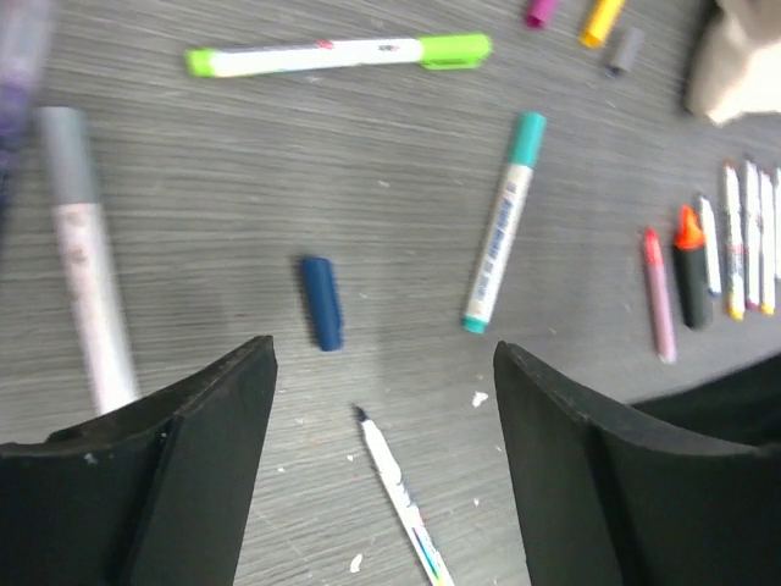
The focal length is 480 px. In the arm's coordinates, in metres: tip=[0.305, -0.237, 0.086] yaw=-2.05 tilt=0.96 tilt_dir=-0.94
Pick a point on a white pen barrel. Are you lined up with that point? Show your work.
White pen barrel: pixel (86, 250)
Where the gripper would land if lowered vertically: (297, 324)
Error right in the picture ≈ -0.079 m
Error up in the picture ≈ 0.030 m
Picture right, in the arm's axes = (cos(yaw), sin(yaw)) = (cos(-2.05), sin(-2.05)) = (-0.461, -0.887)
Picture up, in the arm's axes = (-sin(yaw), cos(yaw)) = (0.887, -0.461)
Move = error right × picture right + error up × picture up = -0.079 × (-0.461, -0.887) + 0.030 × (0.887, -0.461) = (0.063, 0.056) m
Goal = tip + move = (0.305, -0.237) + (0.063, 0.056) = (0.368, -0.181) m
Length of the move = √(0.063² + 0.056²) = 0.084 m
Lined up (within 0.02 m)? 0.084 ≥ 0.02, so no
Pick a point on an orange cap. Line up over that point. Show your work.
Orange cap: pixel (690, 238)
Where the gripper would land if lowered vertically: (297, 324)
Error right in the picture ≈ 0.294 m
Error up in the picture ≈ 0.049 m
Picture right, in the arm's axes = (cos(yaw), sin(yaw)) = (cos(-2.05), sin(-2.05)) = (-0.461, -0.887)
Picture up, in the arm's axes = (-sin(yaw), cos(yaw)) = (0.887, -0.461)
Move = error right × picture right + error up × picture up = 0.294 × (-0.461, -0.887) + 0.049 × (0.887, -0.461) = (-0.092, -0.283) m
Goal = tip + move = (0.305, -0.237) + (-0.092, -0.283) = (0.213, -0.520) m
Length of the move = √((-0.092)² + (-0.283)²) = 0.298 m
Lined up before the move (within 0.02 m)? 0.298 ≥ 0.02, so no
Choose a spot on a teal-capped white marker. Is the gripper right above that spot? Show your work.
Teal-capped white marker: pixel (510, 200)
Where the gripper would land if lowered vertically: (297, 324)
Error right in the picture ≈ 0.114 m
Error up in the picture ≈ 0.061 m
Picture right, in the arm's axes = (cos(yaw), sin(yaw)) = (cos(-2.05), sin(-2.05)) = (-0.461, -0.887)
Picture up, in the arm's axes = (-sin(yaw), cos(yaw)) = (0.887, -0.461)
Move = error right × picture right + error up × picture up = 0.114 × (-0.461, -0.887) + 0.061 × (0.887, -0.461) = (0.002, -0.129) m
Goal = tip + move = (0.305, -0.237) + (0.002, -0.129) = (0.307, -0.366) m
Length of the move = √(0.002² + (-0.129)²) = 0.129 m
Lined up (within 0.02 m)? 0.129 ≥ 0.02, so no
